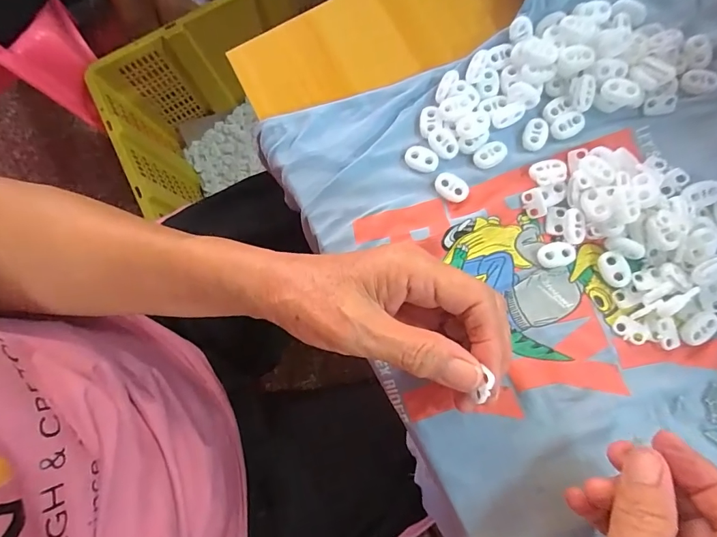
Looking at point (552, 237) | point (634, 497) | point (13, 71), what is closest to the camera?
point (634, 497)

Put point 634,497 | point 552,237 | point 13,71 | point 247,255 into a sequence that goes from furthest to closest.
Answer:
point 13,71, point 552,237, point 247,255, point 634,497

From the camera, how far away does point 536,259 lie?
27.3 cm

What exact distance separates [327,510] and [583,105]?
1.239 feet

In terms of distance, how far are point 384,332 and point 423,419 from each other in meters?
0.087

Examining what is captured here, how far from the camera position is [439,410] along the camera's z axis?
0.260 meters

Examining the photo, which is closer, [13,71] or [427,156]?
[427,156]

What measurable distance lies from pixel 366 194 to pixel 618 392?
196 mm

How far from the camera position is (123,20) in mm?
845

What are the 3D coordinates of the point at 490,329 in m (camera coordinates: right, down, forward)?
(0.062, 0.029, 0.203)

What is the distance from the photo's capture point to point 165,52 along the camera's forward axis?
69.9cm

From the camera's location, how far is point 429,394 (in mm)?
262

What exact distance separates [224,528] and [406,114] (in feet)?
1.057

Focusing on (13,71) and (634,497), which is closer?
(634,497)

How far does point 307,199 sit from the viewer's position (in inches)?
11.49

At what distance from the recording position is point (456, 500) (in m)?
0.248

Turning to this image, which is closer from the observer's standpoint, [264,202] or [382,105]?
[382,105]

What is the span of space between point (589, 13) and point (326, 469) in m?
0.410

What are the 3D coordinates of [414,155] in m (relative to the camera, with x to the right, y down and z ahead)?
(0.037, -0.076, 0.286)

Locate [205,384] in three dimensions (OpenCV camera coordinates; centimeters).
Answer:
(-13.0, 9.8, 36.4)

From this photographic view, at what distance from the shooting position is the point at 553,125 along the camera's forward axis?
281 millimetres

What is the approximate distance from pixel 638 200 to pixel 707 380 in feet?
0.367

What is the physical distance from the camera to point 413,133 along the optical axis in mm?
293
